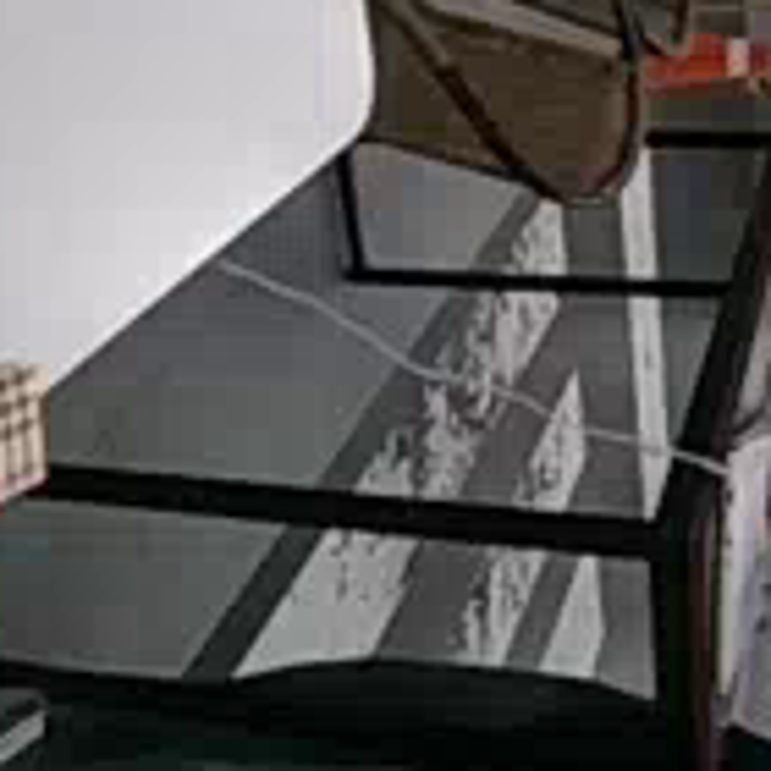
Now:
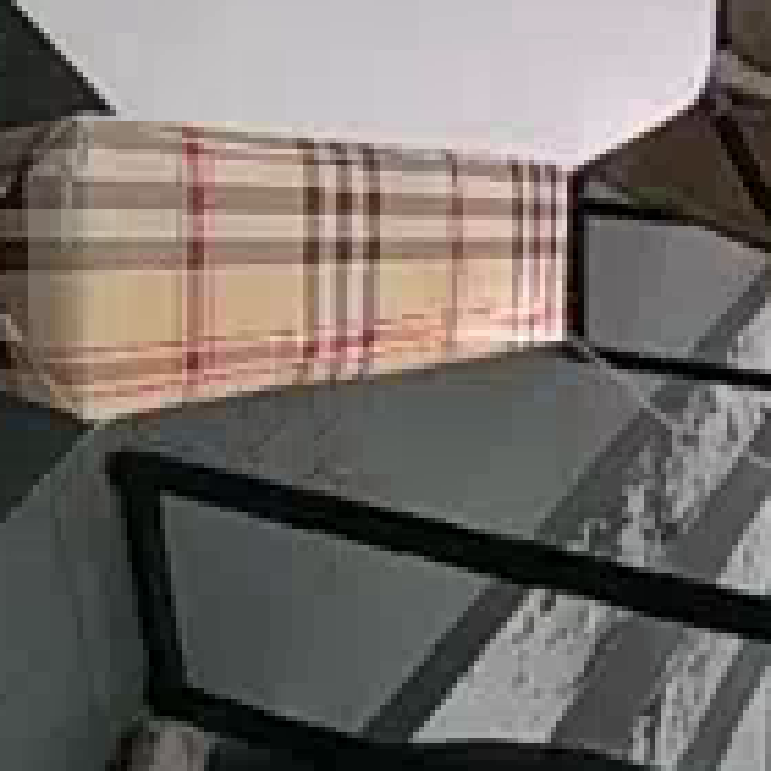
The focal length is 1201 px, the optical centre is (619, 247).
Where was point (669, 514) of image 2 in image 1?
[473, 411]
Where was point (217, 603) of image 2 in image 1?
[19, 578]
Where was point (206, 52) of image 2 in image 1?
out of view
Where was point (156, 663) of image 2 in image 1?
out of view
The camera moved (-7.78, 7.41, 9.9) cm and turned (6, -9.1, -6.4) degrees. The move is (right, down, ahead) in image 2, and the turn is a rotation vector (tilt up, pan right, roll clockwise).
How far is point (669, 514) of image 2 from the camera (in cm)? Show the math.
Same point in image 1: (473, 411)
Lens distortion: small
Without the rotation = (473, 411) rotated by (-6, 9.1, 6.4) degrees = (639, 533)
Parallax in x = 639 - 669 = -30 px
Pixels from centre = 639 - 619 = 20 px
Depth = (focal length × move right - pixels from centre × move ahead) / parallax = (1201 × (-7.78) - 20 × 9.9) / (-30) = (-9343.78 - 198) / (-30) = -9541.78 / (-30) = 318.1 cm
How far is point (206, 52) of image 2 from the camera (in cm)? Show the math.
Same point in image 1: out of view, so can't triangulate
Estimated depth ≈ 29.9 cm
